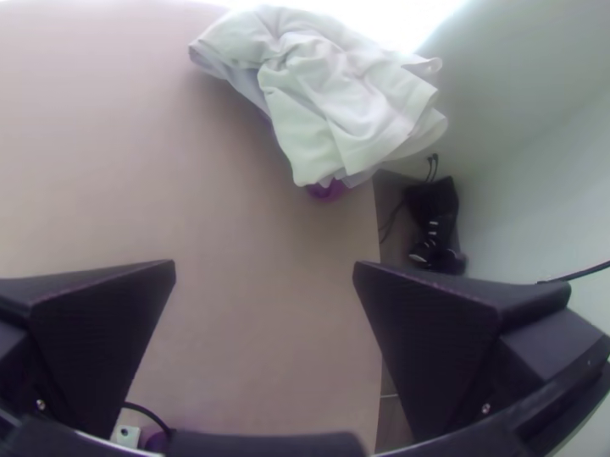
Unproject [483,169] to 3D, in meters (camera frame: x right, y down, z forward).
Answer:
(1.024, -0.295, 1.406)

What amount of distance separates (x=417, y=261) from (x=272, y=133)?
1405 millimetres

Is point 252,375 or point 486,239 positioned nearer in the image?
point 252,375

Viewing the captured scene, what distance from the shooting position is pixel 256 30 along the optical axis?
0.880 feet

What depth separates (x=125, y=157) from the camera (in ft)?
0.898

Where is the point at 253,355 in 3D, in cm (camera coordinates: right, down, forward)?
(-5.0, 13.5, 28.4)

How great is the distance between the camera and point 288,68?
268 mm

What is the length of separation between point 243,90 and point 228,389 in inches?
13.24

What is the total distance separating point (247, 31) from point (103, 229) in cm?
26.9

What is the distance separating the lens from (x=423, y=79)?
29.4cm

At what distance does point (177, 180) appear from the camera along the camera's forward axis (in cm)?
29.5

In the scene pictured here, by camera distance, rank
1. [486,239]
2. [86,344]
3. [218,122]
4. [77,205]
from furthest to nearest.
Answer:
[486,239] > [218,122] > [77,205] > [86,344]

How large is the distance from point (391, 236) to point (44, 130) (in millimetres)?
1522

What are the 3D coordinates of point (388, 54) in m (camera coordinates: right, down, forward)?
(0.110, -0.209, 0.302)

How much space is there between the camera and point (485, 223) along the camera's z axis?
1464mm

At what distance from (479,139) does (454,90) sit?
0.382 m

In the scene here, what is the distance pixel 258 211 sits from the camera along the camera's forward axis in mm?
327

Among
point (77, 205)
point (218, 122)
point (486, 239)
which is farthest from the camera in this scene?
point (486, 239)

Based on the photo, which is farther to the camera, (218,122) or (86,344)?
(218,122)

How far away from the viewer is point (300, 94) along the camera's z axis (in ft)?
0.887

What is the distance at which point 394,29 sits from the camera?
0.647 m

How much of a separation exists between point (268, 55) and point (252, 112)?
0.093 metres
